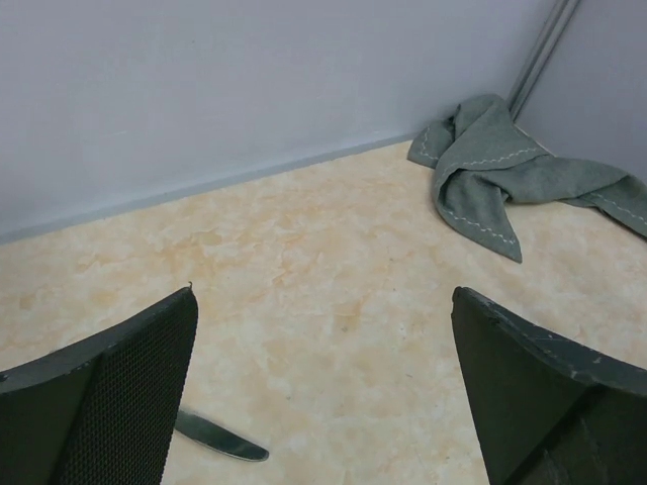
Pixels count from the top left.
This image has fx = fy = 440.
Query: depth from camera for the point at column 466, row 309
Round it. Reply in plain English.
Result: In camera coordinates, the point at column 466, row 309 has a depth of 5 inches.
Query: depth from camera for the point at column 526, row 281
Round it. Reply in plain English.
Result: In camera coordinates, the point at column 526, row 281 has a depth of 23 inches.
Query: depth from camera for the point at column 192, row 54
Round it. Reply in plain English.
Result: In camera coordinates, the point at column 192, row 54 has a depth of 19 inches.
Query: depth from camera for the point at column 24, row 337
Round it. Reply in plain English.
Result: In camera coordinates, the point at column 24, row 337 has a depth of 17 inches.
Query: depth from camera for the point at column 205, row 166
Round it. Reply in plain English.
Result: In camera coordinates, the point at column 205, row 166 has a depth of 24 inches.
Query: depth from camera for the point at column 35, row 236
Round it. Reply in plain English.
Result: In camera coordinates, the point at column 35, row 236 has a depth of 20 inches.
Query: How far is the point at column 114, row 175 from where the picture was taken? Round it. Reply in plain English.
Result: From where the picture was taken, the point at column 114, row 175 is about 21 inches away.
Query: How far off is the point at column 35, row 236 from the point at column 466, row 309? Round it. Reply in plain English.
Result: The point at column 466, row 309 and the point at column 35, row 236 sit about 21 inches from each other.
